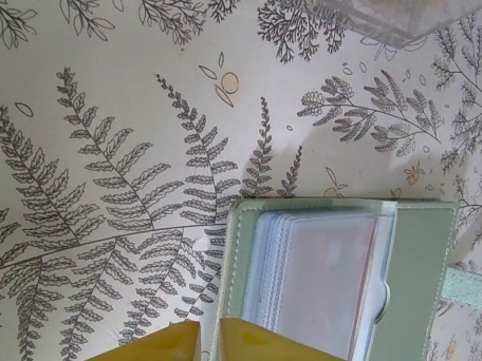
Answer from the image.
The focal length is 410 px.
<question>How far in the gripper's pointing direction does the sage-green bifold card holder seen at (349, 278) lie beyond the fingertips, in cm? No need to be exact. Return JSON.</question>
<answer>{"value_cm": 8}</answer>
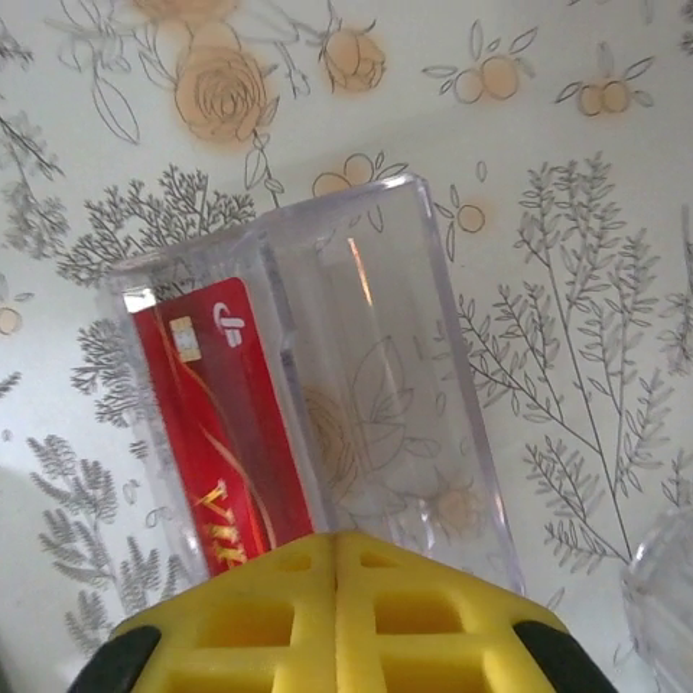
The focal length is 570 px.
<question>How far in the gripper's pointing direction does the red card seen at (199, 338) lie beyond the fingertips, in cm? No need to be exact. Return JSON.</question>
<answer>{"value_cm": 5}</answer>
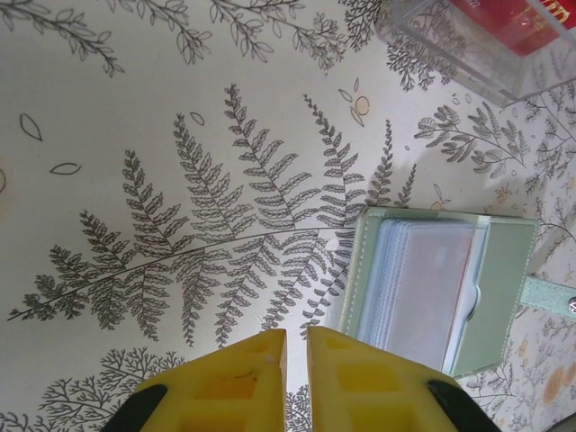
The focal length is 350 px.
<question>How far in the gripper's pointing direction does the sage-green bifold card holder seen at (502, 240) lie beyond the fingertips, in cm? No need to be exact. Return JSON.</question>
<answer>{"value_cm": 11}</answer>
